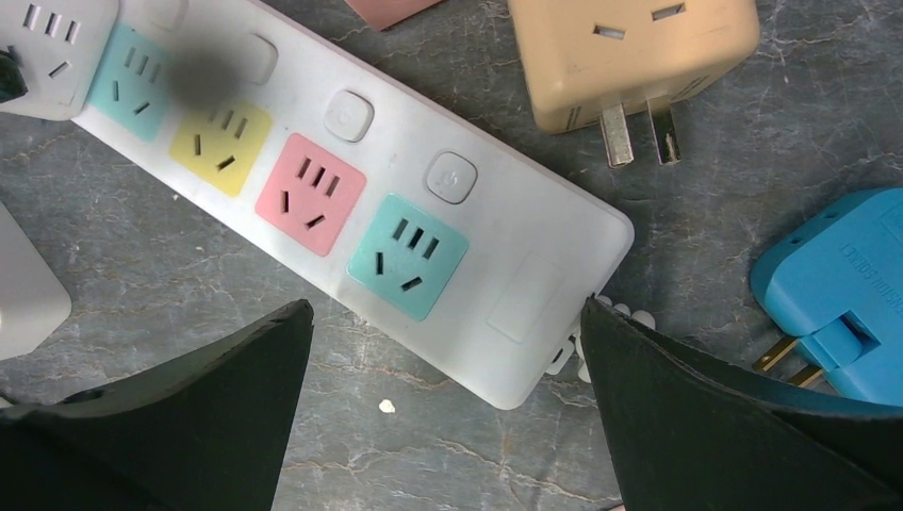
- If this image were shown on a transparent display and viewed from its front, is the blue plastic plug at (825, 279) to the left or right of the white power strip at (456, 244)?
= right
- Suppose the blue plastic plug stays put and the tan cube adapter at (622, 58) is blown away from it. Would the tan cube adapter drift to the right in the photo?
= no
- After a left-right flip of the picture, where would the white power strip sit relative to the tan cube adapter: right or left?
= right
- If the items were numbered upward starting from the bottom of the picture, which of the tan cube adapter or the white power strip gets the larger number?
= the tan cube adapter
